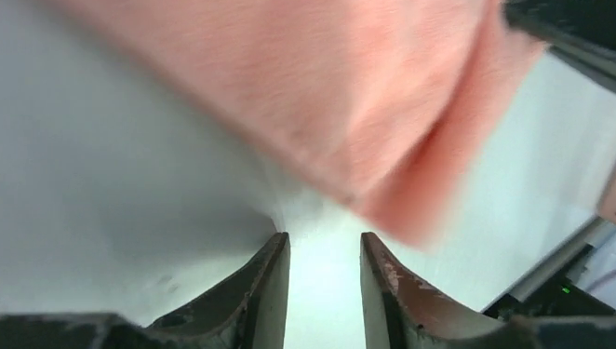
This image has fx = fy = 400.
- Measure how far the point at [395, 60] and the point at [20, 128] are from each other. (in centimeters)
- About 10.9 centimeters
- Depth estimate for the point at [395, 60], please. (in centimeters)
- About 14.0 centimeters
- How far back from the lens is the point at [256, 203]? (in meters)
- About 0.136 meters
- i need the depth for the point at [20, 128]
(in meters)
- About 0.089 meters
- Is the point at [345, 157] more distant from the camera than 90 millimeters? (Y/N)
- Y
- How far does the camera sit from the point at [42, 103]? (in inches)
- About 3.5 inches
